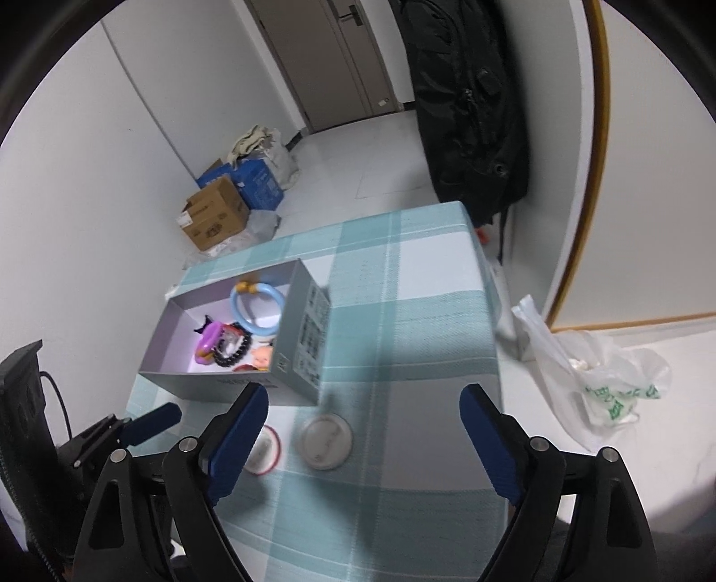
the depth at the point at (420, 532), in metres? 0.122 m.
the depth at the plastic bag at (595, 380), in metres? 0.317 m.
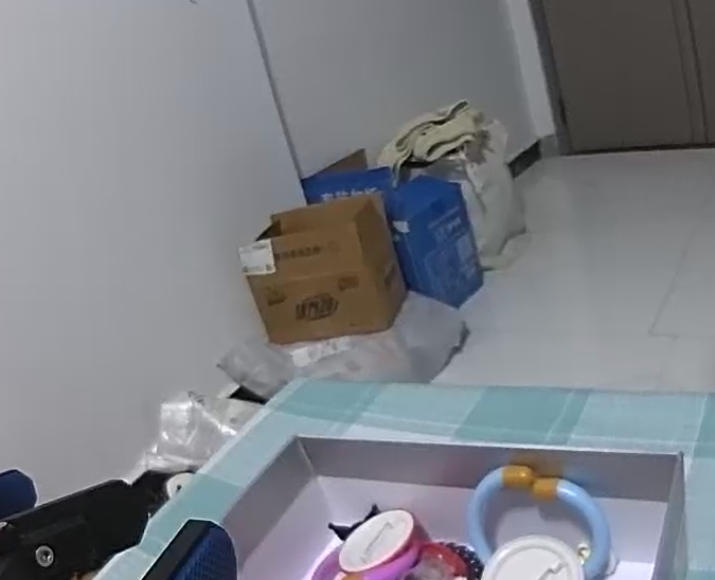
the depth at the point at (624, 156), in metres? 2.336 m.
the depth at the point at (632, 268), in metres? 1.442 m.
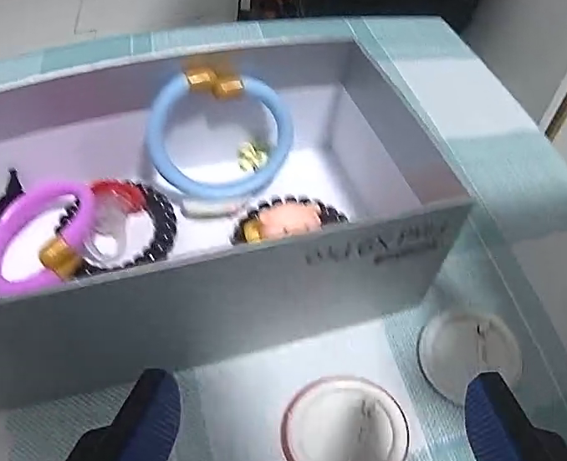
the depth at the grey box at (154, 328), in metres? 0.143 m.
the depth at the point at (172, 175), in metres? 0.200 m.
